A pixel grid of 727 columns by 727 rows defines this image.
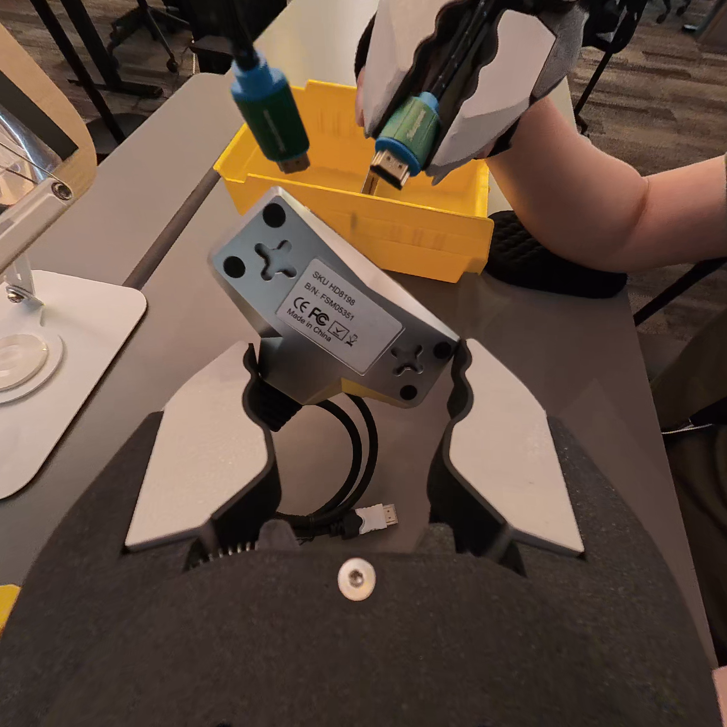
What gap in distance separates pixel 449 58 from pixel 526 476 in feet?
0.545

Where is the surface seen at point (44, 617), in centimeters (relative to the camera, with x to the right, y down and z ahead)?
(-4.9, 3.9, 4.8)

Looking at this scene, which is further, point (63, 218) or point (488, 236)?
point (63, 218)

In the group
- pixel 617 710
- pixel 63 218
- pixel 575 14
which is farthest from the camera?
pixel 63 218

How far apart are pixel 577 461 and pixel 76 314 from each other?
0.448m

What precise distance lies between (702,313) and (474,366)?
183.2 cm

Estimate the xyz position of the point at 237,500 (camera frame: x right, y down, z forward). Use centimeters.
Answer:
(-2.6, 2.8, 6.4)

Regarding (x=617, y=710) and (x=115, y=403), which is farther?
(x=115, y=403)

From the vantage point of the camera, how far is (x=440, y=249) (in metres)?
0.341

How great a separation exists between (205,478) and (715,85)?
4.059m

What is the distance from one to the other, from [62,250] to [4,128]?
0.214m

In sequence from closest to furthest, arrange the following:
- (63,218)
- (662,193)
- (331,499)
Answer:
(331,499) < (662,193) < (63,218)

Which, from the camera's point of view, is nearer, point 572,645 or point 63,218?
point 572,645

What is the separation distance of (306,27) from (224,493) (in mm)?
1178

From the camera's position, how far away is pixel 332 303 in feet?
0.370

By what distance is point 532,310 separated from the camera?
0.377 meters

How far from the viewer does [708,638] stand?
240 mm

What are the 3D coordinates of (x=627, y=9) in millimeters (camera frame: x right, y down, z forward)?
(1196, -1609, 1405)

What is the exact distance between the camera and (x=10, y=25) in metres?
2.191

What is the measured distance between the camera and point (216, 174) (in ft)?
1.513

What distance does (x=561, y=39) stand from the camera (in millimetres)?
140

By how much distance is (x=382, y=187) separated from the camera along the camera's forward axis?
465mm

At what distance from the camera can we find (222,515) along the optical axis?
62 mm
